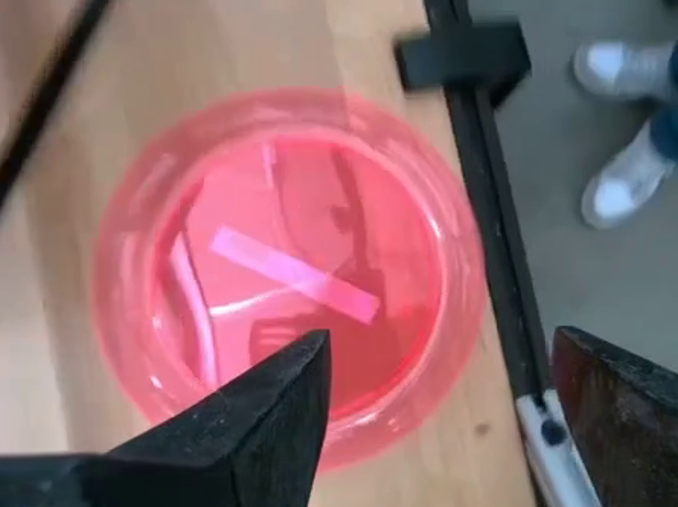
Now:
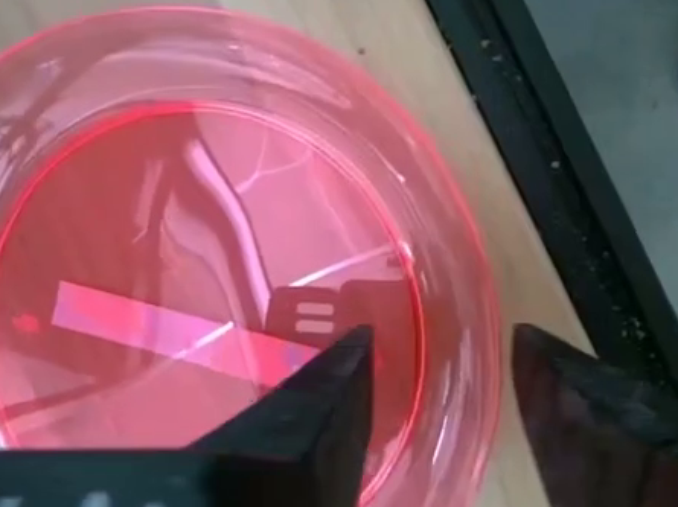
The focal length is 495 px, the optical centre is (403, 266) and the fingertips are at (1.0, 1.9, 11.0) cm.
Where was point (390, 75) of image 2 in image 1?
[431, 143]
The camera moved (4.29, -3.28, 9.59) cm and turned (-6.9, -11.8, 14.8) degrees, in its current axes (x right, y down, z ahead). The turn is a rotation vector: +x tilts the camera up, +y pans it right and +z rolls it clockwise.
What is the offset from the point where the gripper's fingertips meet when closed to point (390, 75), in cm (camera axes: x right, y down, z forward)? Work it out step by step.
Same point in image 1: (431, 143)
Lens distortion: small
With the camera's turn undone = (431, 143) rotated by (6.9, 11.8, -14.8) degrees = (495, 57)
Disparity in x = 495 - 390 = 105 px
Pixels from centre = 495 - 403 = 92 px
Depth = (focal length * move right - pixels from centre * move ahead) / disparity = (495 * 4.29 - 92 * 9.59) / 105 = (2123.55 - 882.28) / 105 = 1241.27 / 105 = 11.8 cm
Right of the camera = (x - centre x) * depth / focal length = (390 - 403) * 11.8 / 495 = -0.3 cm
Down from the camera = (y - centre y) * depth / focal length = (75 - 266) * 11.8 / 495 = -4.6 cm
Offset = (right, down, depth) - fingertips = (-0.3, -4.6, 11.8) - (1.0, 1.9, 11.0) = (-1.3, -6.5, 0.8) cm
If I closed now, would that point be between the fingertips? no
